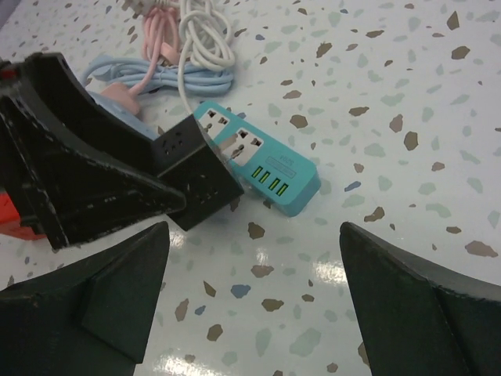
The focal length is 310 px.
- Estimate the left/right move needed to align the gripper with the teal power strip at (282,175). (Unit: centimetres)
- Right 2.5 cm
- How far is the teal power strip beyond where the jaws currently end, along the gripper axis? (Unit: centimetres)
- 10.7 cm
